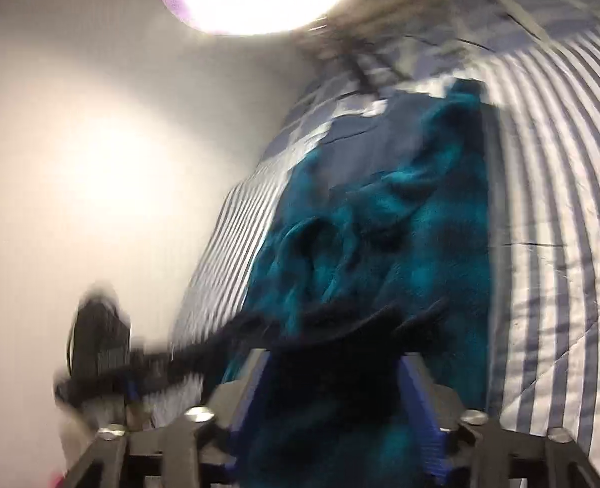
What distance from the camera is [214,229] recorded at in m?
0.741

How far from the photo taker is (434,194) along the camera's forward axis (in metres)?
0.236

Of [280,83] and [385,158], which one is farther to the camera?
[280,83]

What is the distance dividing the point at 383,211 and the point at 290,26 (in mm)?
376

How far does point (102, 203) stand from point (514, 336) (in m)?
0.714

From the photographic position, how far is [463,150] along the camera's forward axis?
9.26 inches

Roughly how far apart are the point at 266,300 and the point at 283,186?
0.279m

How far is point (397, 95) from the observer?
1.322ft

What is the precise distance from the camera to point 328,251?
29.7 cm

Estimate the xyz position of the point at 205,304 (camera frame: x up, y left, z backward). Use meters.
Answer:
(-0.103, 0.167, -0.520)

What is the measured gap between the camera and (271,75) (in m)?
0.910

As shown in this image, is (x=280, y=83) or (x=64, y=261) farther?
(x=280, y=83)

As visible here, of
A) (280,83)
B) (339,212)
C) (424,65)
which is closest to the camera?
(339,212)

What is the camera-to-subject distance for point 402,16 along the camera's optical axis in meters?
0.742

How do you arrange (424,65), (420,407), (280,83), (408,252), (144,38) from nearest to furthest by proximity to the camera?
(420,407) < (408,252) < (424,65) < (144,38) < (280,83)

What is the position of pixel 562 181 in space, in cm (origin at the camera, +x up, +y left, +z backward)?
(5.7, -20.8, -18.0)

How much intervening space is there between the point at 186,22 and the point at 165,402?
976 mm

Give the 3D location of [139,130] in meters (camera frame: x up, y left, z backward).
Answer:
(0.276, 0.383, -0.632)

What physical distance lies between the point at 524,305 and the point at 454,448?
0.482ft

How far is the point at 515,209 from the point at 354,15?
924 mm

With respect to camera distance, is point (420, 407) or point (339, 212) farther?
point (339, 212)

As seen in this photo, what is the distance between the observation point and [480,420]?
0.211 ft

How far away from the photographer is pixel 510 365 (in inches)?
5.79
